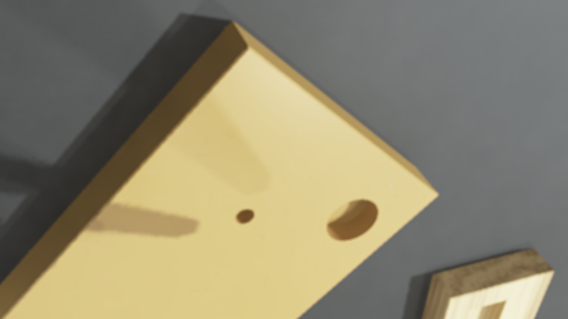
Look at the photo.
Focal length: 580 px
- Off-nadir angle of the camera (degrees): 43
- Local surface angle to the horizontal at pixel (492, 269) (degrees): 90
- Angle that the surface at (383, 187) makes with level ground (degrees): 0
